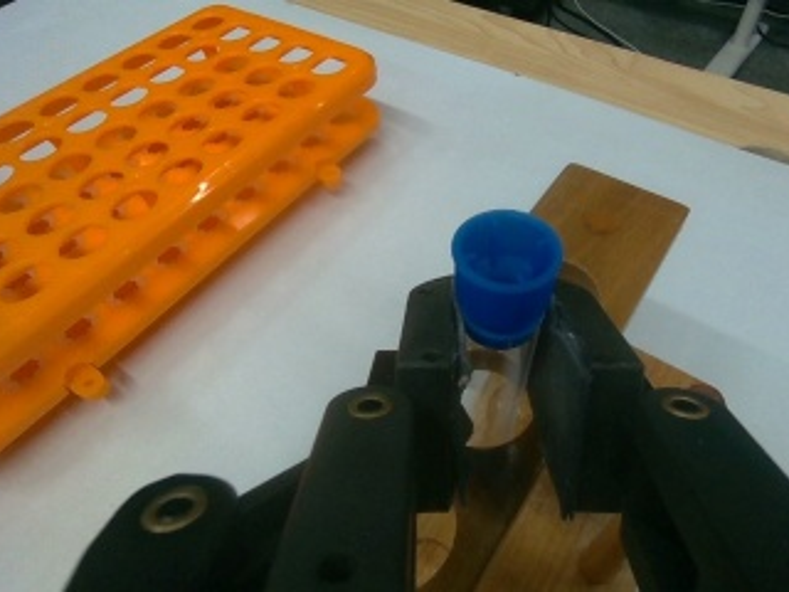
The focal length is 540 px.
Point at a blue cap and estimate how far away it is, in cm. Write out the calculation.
Position in the image: (506, 250)
Edge pixels: (506, 210), (506, 346)
Size in pixels = 346 - 210 = 136 px
Real size ~ 1.8 cm
Distance from the camera = focal length * real size / size in pixels = 540 * 1.8 / 136 = 7.1 cm
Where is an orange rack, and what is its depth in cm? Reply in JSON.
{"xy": [92, 201], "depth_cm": 20.7}
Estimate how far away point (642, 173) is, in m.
0.270
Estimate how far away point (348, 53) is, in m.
0.261
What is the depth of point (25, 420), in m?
0.186
